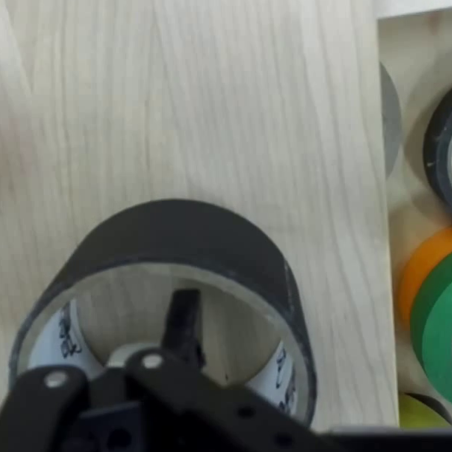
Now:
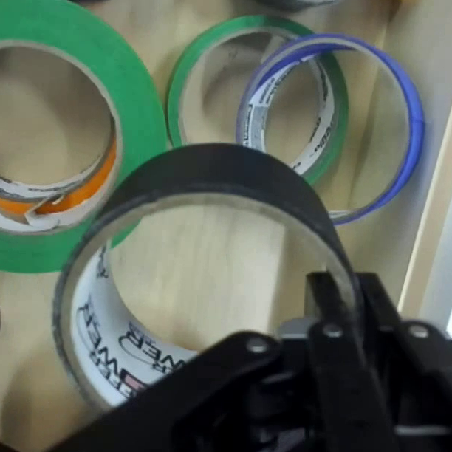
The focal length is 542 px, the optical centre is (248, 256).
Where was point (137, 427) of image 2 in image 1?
on the gripper
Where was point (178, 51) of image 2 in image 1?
out of view
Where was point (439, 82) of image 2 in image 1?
out of view
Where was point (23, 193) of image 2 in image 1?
out of view
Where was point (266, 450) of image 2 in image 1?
on the gripper
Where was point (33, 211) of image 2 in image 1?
out of view
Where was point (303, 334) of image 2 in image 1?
on the gripper
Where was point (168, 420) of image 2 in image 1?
on the gripper
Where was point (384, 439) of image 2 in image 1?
on the gripper
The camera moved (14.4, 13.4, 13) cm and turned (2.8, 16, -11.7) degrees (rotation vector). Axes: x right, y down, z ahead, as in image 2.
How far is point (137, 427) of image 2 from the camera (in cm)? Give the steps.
Match in image 1: it moves with the camera, so can't triangulate
Depth by eye ≈ 9.4 cm
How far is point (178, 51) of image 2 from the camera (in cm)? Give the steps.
Match in image 1: out of view, so can't triangulate
Depth by eye ≈ 27.1 cm
